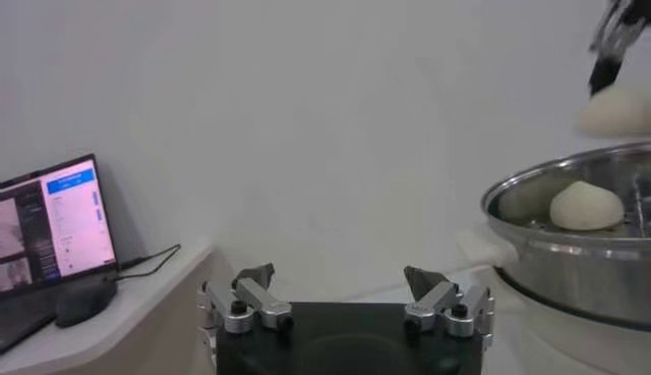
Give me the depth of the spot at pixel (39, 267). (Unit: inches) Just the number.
27.4
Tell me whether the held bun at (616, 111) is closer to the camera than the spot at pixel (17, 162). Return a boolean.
true
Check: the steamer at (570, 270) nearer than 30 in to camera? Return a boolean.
true
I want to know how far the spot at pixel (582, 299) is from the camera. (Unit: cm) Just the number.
27.6
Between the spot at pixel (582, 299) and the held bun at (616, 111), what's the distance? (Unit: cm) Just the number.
17.7
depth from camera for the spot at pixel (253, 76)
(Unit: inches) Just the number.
25.3
